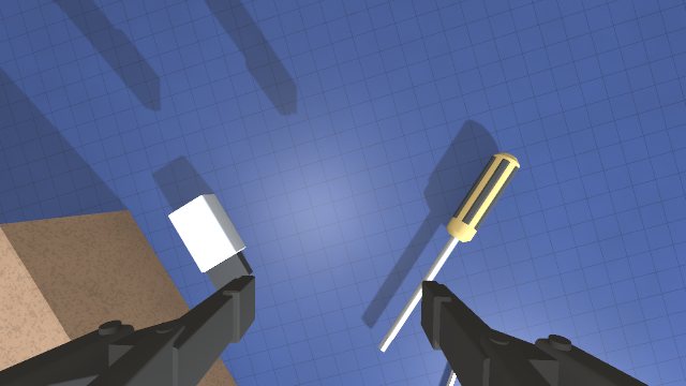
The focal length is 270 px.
Prompt: In this image, which is closer: pixel [47, 92] or the screwdriver @ [464, 224]? Format: JSON
Response: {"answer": "screwdriver @ [464, 224]"}

Prompt: In this image, which is closer: pixel [637, 18] or the box @ [81, 284]? Format: JSON
Response: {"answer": "box @ [81, 284]"}

Prompt: What depth does the camera see the plug @ [211, 239] at, in mm? Format: JSON
Response: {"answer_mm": 166}

Prompt: What is the true 3D distance from the screwdriver @ [464, 224] to the plug @ [211, 239], in mm? Format: JSON
Response: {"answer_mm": 153}

Prompt: Please report the distance between the lens and pixel [581, 298]. Give it in mm. Format: JSON
Response: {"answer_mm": 173}

Prompt: Checking: how far is pixel [157, 157] from my camera right now, in mm? Format: JSON
Response: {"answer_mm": 184}

